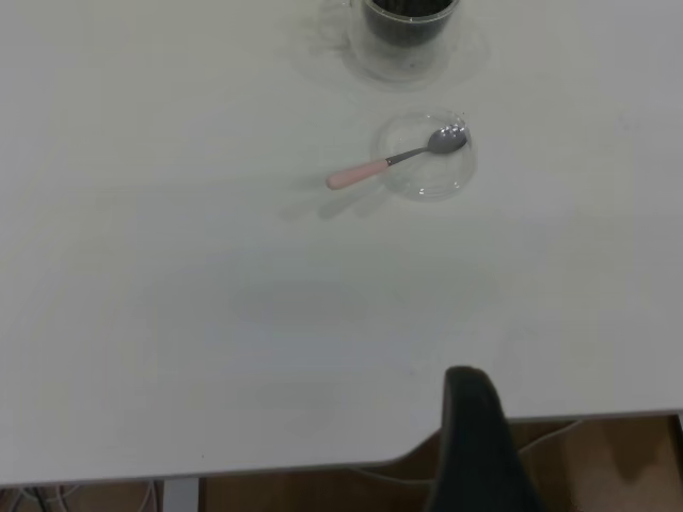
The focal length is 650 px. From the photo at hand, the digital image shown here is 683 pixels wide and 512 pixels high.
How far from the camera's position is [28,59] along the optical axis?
57.2cm

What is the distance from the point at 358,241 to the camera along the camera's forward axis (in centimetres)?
51.6

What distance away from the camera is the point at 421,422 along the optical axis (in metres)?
0.458

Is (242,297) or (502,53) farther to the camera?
(502,53)

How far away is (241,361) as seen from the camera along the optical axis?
469mm

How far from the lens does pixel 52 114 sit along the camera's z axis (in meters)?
0.549

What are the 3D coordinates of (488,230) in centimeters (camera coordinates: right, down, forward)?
(11.2, -2.6, 52.6)

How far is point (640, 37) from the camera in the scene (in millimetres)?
623

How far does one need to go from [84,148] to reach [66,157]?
0.61 inches

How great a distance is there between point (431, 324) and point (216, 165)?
0.218 meters

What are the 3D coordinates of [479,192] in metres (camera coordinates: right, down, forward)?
(0.108, -0.059, 0.541)

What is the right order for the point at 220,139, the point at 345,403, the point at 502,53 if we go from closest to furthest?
the point at 345,403
the point at 220,139
the point at 502,53

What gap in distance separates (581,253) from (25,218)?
0.434m

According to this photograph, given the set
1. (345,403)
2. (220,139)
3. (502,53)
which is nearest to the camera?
(345,403)

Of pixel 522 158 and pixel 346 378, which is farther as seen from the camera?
pixel 522 158

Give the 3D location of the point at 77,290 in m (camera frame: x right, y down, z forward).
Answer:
(-0.200, 0.020, 0.485)

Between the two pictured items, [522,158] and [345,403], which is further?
[522,158]

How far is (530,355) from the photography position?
0.484 m

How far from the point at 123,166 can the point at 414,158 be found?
23.9 cm

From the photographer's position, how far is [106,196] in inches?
20.45

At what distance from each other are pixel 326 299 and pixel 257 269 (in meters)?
0.058

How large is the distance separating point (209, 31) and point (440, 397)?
15.15 inches

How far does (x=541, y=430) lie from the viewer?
1227mm
